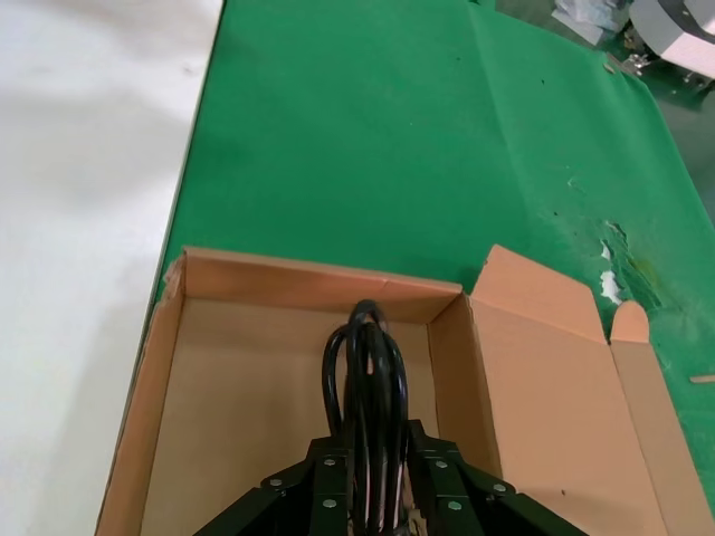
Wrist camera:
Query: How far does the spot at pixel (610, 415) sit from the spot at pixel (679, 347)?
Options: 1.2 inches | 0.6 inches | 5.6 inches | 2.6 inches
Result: 5.6 inches
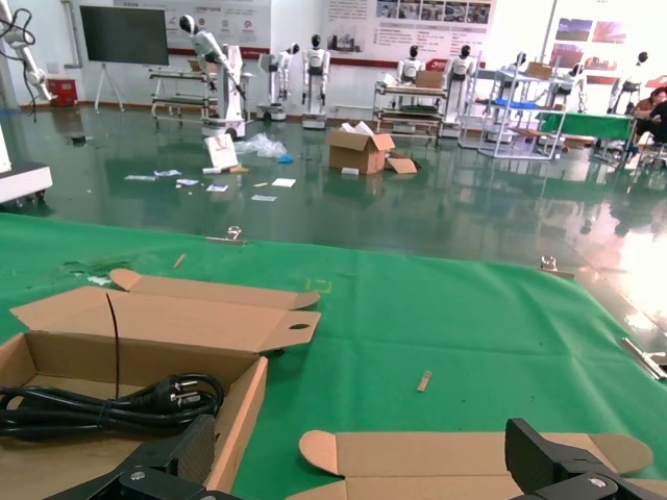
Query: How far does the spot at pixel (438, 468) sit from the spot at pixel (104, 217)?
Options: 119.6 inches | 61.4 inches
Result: 119.6 inches
